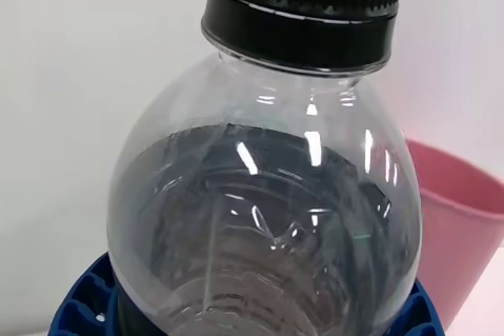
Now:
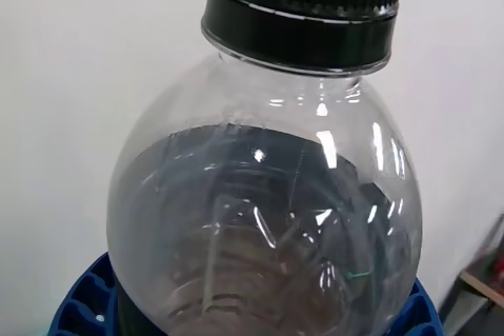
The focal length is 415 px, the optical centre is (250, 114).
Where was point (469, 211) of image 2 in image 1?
out of view
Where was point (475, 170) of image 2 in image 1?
out of view
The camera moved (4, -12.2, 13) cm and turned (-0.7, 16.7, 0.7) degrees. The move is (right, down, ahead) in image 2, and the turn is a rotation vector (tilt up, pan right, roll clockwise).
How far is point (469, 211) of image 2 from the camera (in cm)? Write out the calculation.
Match in image 1: out of view, so can't triangulate
Depth ≈ 104.5 cm
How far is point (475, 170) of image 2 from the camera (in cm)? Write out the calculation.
Match in image 1: out of view, so can't triangulate
Depth ≈ 90.1 cm
